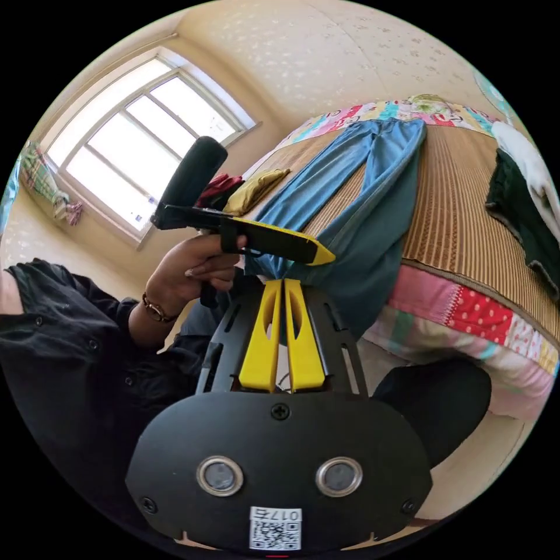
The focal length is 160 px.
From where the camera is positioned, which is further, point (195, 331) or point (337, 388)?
point (195, 331)

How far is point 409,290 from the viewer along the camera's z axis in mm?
191

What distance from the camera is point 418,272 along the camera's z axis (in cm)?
18.3

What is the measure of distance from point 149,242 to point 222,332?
1602 mm

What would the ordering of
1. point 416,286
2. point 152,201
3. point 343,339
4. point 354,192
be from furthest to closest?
1. point 152,201
2. point 354,192
3. point 416,286
4. point 343,339

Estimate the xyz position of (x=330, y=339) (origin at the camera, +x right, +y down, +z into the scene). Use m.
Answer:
(0.024, 0.026, 0.076)

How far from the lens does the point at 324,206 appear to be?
14.18 inches

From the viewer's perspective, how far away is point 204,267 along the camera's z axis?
0.550ft

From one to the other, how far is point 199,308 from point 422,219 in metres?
0.547

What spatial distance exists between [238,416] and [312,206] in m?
0.420

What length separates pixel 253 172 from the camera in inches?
35.50

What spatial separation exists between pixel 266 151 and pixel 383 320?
1.889 meters

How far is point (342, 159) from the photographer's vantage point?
42.2cm

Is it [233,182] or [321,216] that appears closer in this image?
[321,216]

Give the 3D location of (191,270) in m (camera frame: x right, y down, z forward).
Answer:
(-0.102, -0.017, 0.166)

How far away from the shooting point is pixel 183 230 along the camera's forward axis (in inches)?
50.63

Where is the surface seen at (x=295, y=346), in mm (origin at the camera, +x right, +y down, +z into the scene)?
(6, 28, 74)

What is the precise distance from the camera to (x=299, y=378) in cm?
6.0

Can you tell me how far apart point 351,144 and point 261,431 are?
728mm

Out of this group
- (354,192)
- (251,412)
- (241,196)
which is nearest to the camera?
(251,412)

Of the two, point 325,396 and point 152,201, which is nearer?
point 325,396

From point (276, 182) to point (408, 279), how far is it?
0.598 meters

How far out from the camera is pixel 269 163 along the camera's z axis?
0.832 m
